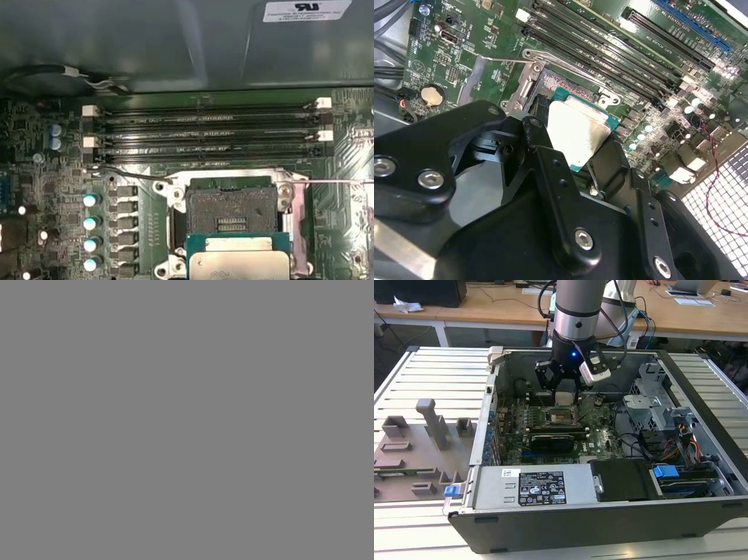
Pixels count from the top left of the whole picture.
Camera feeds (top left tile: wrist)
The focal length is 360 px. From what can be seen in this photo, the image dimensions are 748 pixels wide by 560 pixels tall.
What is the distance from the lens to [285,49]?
173 mm

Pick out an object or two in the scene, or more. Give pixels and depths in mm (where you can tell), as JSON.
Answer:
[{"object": "cpu cover", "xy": [366, 236], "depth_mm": 224}, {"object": "green motherboard", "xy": [355, 122], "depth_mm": 231}, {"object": "thin wire lever", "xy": [341, 182]}]

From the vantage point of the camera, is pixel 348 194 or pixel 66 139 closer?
pixel 348 194

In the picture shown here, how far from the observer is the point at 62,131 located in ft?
0.815

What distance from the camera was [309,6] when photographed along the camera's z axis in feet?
0.421

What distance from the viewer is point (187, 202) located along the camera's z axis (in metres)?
0.234

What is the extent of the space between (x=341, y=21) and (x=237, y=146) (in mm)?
113

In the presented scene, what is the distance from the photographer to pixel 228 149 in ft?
0.778

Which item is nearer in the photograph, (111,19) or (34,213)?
(111,19)

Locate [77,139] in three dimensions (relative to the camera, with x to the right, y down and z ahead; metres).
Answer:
(-0.073, 0.000, 0.249)

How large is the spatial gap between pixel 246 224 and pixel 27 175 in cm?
14.9

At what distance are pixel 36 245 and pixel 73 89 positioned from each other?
0.107 m

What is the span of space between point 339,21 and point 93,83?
147 mm

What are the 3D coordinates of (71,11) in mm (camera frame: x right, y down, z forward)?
(-41, -46, 133)

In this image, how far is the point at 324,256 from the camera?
22.5 centimetres

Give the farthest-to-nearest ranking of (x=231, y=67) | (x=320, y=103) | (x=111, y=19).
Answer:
(x=320, y=103) > (x=231, y=67) > (x=111, y=19)

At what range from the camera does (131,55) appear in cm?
18.4

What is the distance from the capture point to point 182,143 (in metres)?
0.241
